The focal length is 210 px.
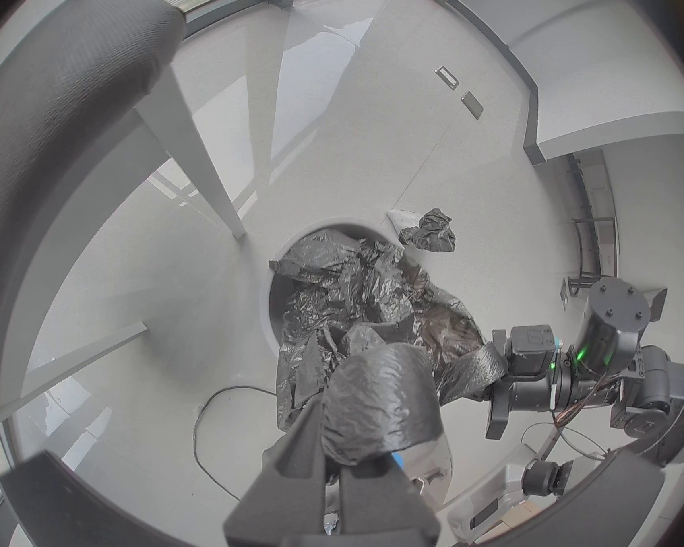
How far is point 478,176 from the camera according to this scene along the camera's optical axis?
2.367 feet

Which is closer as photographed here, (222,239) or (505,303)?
(222,239)

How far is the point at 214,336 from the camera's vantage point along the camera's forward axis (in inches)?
16.38

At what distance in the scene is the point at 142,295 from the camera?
353 mm

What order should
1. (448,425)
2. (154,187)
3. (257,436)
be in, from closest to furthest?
(154,187) → (257,436) → (448,425)

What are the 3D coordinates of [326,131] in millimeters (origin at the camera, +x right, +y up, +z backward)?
(-36, 387, -507)

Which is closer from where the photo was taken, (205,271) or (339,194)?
(205,271)

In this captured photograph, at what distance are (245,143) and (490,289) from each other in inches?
37.86

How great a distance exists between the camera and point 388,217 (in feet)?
1.876

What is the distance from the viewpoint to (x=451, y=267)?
659 mm

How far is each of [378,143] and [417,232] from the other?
0.299 m

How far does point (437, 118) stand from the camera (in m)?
0.651

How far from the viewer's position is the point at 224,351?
0.424 m

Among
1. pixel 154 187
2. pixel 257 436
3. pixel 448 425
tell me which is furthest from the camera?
pixel 448 425

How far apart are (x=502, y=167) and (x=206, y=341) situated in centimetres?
132.6

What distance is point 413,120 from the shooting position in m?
0.609

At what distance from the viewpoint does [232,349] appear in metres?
0.431

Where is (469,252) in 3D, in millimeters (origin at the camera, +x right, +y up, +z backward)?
(460, 79, -691)

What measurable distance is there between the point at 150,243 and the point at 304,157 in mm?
424

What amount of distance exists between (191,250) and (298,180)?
30.1 centimetres

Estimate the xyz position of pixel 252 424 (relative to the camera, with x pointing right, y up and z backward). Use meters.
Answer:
(-0.235, -0.401, -0.443)

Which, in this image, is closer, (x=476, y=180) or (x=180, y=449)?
(x=180, y=449)

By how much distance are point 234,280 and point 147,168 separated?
0.368 meters
